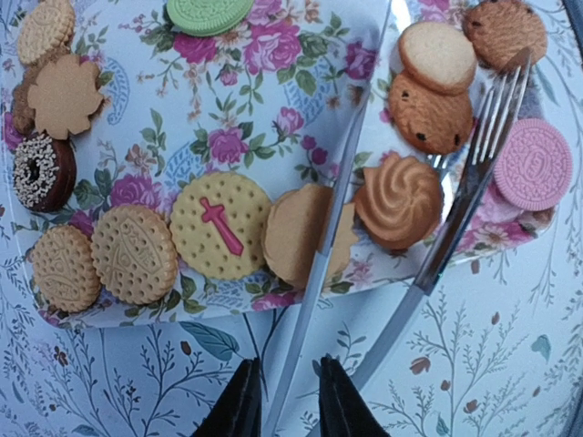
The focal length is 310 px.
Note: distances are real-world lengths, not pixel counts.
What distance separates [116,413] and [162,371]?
6.3 cm

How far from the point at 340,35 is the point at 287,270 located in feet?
0.35

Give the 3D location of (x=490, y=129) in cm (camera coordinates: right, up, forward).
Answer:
(8.3, 3.5, 10.6)

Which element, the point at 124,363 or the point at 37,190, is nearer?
the point at 37,190

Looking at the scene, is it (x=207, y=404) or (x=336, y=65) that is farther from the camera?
(x=207, y=404)

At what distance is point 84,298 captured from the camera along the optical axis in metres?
0.13

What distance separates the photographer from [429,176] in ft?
0.40

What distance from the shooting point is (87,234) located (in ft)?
0.46

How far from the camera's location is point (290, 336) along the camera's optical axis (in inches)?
5.69

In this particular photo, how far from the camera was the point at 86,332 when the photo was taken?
152 mm

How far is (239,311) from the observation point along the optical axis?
127 millimetres

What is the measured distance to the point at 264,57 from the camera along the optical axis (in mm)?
130

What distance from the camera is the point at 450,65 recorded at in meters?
0.12

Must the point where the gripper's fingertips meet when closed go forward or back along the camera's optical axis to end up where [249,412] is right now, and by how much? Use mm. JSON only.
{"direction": "back", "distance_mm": 24}

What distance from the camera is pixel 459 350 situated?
0.463ft

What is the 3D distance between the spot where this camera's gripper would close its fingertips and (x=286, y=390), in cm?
6.0

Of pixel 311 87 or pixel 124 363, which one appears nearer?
pixel 311 87

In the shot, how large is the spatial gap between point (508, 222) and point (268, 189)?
0.12 m

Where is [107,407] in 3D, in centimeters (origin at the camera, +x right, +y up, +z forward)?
(-12.2, -13.0, 15.6)

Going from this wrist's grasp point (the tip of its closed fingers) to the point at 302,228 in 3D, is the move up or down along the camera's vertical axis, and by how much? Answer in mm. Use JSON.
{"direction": "up", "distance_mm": 46}

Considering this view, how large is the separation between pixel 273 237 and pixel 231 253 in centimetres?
2.8

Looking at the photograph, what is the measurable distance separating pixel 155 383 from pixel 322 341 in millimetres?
102

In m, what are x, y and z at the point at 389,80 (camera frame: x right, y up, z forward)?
(0.046, 0.061, 0.128)

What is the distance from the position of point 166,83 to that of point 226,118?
0.123 ft

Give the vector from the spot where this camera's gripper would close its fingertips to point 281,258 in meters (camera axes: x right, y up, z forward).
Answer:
(-0.003, 0.035, 0.023)
